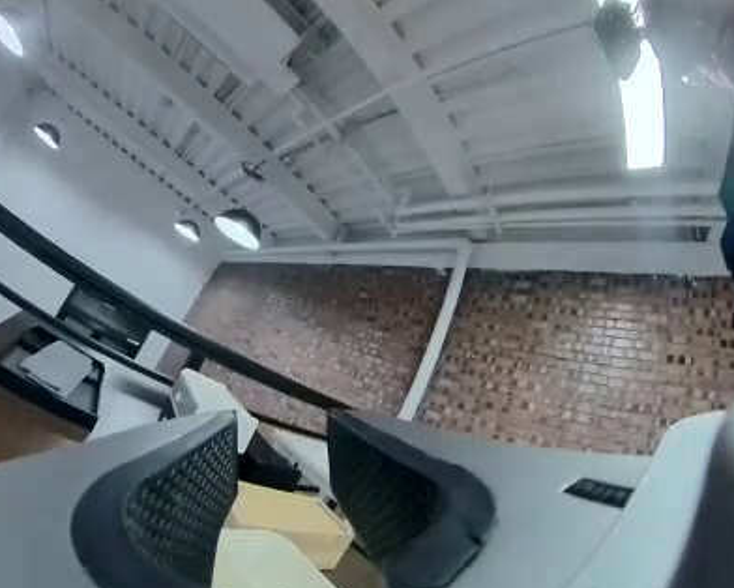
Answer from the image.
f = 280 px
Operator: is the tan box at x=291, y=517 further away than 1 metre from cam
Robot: nope
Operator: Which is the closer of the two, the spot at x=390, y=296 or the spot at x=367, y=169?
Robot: the spot at x=367, y=169
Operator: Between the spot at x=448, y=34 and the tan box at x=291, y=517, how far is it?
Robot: 2.27 metres
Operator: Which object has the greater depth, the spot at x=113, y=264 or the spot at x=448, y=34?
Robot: the spot at x=113, y=264
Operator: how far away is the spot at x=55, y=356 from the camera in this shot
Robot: 0.38 metres
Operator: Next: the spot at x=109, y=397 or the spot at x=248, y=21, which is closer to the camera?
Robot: the spot at x=109, y=397
